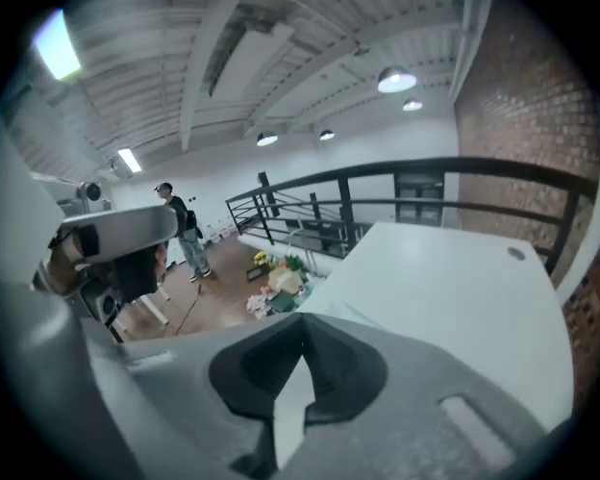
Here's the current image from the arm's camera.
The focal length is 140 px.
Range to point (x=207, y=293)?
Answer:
approx. 1.93 meters
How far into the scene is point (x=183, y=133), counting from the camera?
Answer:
approx. 2.20 meters
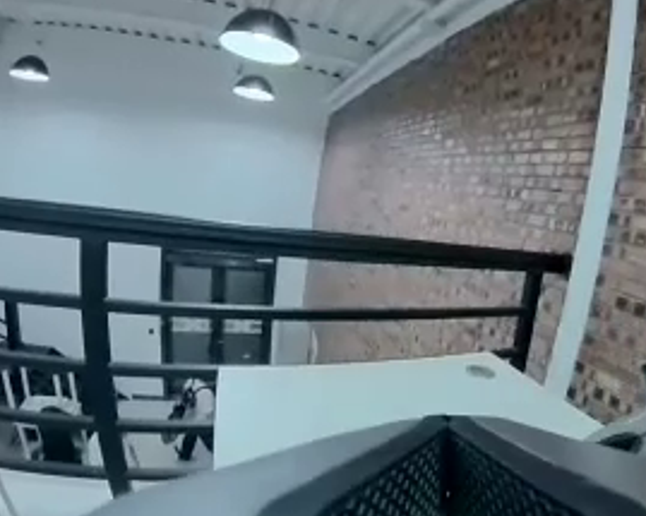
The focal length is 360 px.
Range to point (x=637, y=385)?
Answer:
approx. 0.90 meters
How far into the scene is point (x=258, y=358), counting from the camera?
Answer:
approx. 7.41 meters
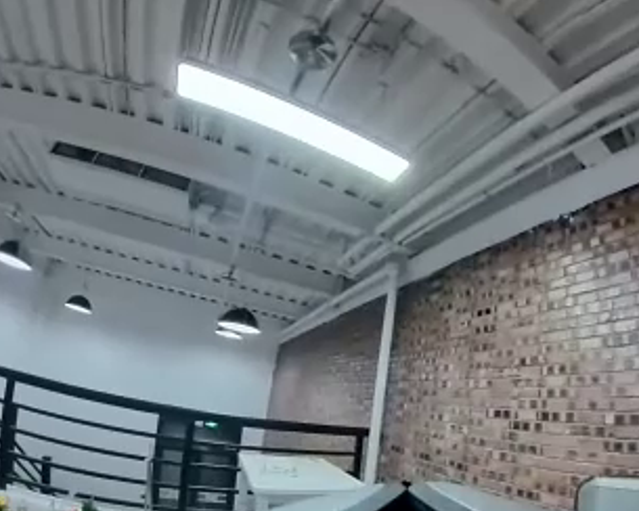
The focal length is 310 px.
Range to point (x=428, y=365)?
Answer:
approx. 2.27 meters
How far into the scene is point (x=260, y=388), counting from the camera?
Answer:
approx. 6.62 meters
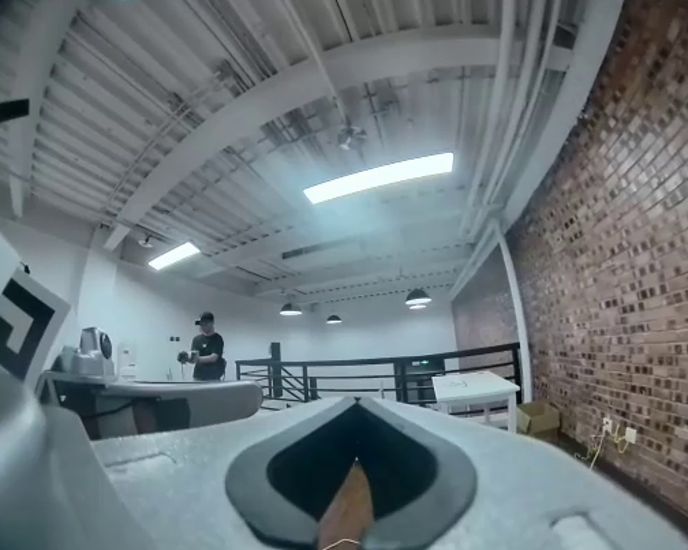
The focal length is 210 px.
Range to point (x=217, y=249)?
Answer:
approx. 3.72 meters
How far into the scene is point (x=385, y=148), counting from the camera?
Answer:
approx. 1.93 meters
